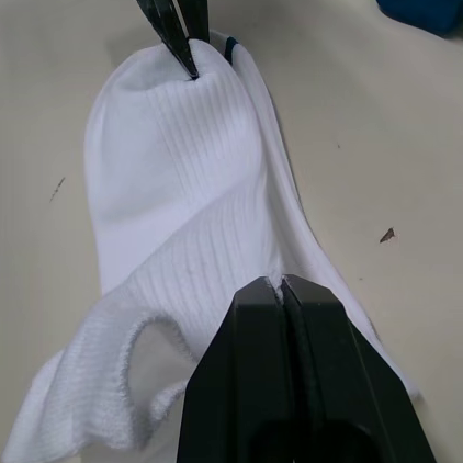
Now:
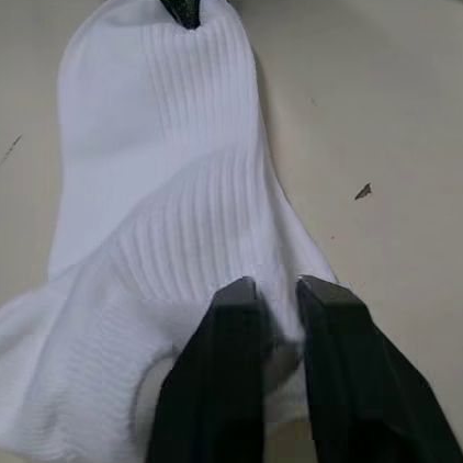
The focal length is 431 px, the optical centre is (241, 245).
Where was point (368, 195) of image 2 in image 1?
[391, 239]
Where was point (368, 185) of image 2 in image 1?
[391, 229]
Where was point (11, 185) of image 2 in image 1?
[60, 226]
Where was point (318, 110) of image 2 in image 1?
[342, 155]
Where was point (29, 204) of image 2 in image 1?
[78, 244]
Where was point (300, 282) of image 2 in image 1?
on the gripper
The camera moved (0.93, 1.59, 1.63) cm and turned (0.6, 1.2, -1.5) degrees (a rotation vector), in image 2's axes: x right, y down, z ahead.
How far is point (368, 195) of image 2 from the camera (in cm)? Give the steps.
In image 1: (391, 239)
Lens distortion: small
With the camera's turn undone = (391, 239) rotated by (-0.6, -1.2, 1.5) degrees = (381, 247)
Parallax in y = 247 - 195 = 52 px
Pixels from centre = 247 - 245 = 2 px
Depth = (focal length * move down - pixels from centre * move ahead) / parallax = (431 * 1.59 - 2 * 1.63) / 52 = (685.29 - 3.26) / 52 = 682.03 / 52 = 13.1 cm
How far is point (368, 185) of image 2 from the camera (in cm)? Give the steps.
In image 1: (391, 229)
Lens distortion: small
With the camera's turn undone = (391, 229) rotated by (-0.6, -1.2, 1.5) degrees = (381, 237)
Parallax in y = 237 - 185 = 52 px
Pixels from centre = 237 - 245 = -8 px
Depth = (focal length * move down - pixels from centre * move ahead) / parallax = (431 * 1.59 - (-8) * 1.63) / 52 = (685.29 - (-13.04)) / 52 = 698.33 / 52 = 13.4 cm
